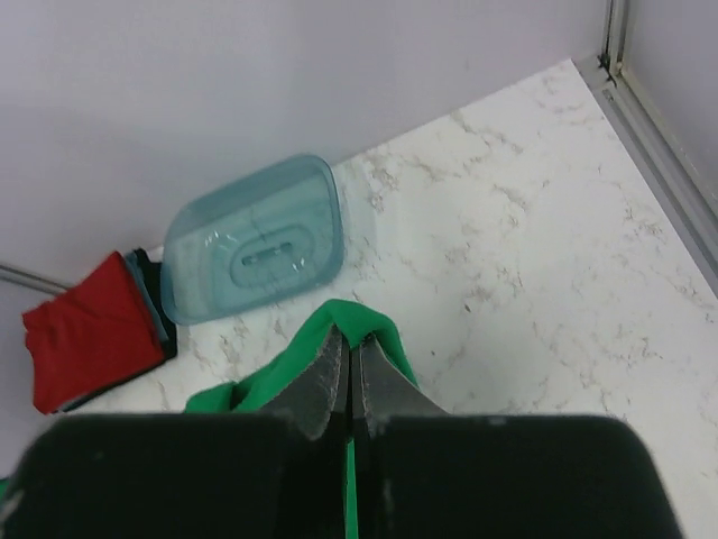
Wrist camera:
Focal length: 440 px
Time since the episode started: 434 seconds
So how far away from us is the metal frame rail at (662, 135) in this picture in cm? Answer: 60.6 centimeters
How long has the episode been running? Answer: 434 seconds
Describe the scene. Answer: A dark gripper reaches in from the bottom of the view over a white, marble-patterned surface, with green cloth at its tips. A translucent blue plastic bin sits near the back wall, beside a stack of folded fabric with red on top. Pale panels and metal framing surround the surface.
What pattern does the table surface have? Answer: Grey marble-like veining on white
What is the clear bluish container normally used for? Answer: Holding or storing things
